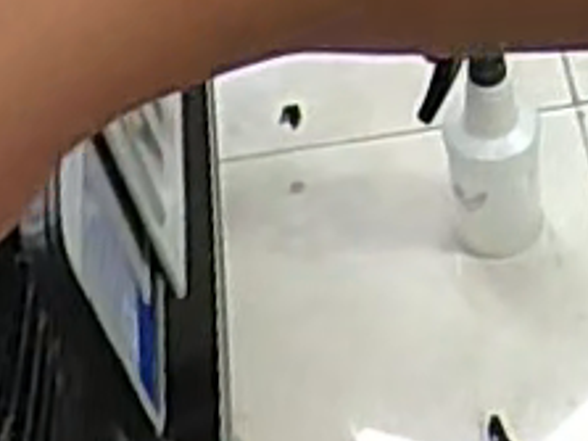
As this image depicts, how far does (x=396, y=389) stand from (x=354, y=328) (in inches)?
2.71

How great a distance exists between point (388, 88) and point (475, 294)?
225 mm

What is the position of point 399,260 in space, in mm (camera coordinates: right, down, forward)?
(103, 39, 1454)

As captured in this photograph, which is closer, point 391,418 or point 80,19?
point 80,19

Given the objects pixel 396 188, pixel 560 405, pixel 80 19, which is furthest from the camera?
pixel 396 188

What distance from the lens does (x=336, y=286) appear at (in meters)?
1.358

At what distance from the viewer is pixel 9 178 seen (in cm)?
26.3

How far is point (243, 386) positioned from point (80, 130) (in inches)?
41.28

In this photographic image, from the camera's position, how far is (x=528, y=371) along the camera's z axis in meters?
1.314

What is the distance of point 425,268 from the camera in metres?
1.446

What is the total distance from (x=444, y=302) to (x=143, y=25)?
3.673 feet

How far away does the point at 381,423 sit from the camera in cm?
129.2

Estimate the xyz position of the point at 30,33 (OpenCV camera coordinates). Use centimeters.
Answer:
(-4.3, -3.1, 24.8)

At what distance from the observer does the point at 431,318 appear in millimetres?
1347

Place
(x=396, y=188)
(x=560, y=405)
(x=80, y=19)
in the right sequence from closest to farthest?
(x=80, y=19) < (x=560, y=405) < (x=396, y=188)

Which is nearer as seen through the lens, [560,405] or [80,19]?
[80,19]

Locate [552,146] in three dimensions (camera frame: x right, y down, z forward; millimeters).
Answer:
(247, -71, 1409)

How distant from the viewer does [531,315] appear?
1345 millimetres

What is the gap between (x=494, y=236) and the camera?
135.1cm

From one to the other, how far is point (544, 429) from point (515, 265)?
17.7cm

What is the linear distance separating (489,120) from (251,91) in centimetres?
30.3

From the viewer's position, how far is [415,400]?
51.30 inches
